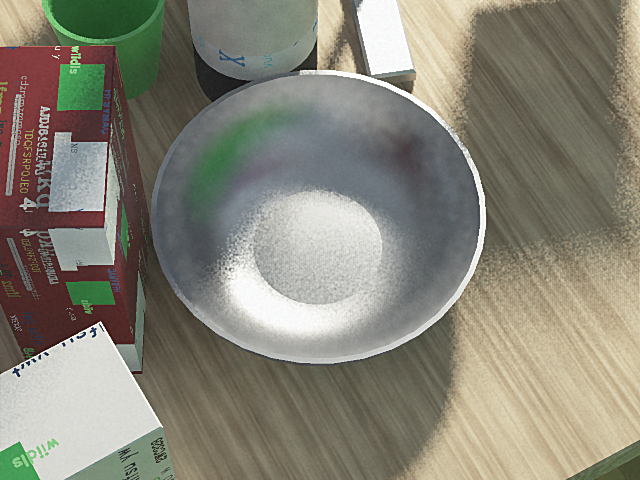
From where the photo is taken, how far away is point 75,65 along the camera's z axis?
685 millimetres

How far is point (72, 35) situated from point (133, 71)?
2.03 inches

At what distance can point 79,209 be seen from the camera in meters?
0.648

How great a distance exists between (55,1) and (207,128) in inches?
4.68

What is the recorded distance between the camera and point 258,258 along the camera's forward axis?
0.828 meters

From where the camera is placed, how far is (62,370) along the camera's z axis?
0.626 m

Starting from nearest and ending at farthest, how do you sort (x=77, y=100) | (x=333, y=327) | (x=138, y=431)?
1. (x=138, y=431)
2. (x=77, y=100)
3. (x=333, y=327)

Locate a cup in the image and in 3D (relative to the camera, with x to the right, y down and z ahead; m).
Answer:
(112, 24), at (-0.129, -0.134, 0.893)

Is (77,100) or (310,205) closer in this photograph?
(77,100)

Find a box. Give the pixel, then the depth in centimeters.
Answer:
(70,200), 65.0 centimeters

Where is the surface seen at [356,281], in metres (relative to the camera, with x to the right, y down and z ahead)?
(0.021, 0.024, 0.822)

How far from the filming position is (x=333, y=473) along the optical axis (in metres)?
0.772

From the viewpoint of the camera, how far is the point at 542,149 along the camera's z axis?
34.22 inches

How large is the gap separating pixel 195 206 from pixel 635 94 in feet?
0.931

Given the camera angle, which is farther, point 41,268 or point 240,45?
point 240,45

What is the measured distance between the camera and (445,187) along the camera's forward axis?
82.7 cm

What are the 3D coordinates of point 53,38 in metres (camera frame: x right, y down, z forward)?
(-0.168, -0.127, 0.904)

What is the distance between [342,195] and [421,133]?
0.060 m

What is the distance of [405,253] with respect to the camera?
0.829 m
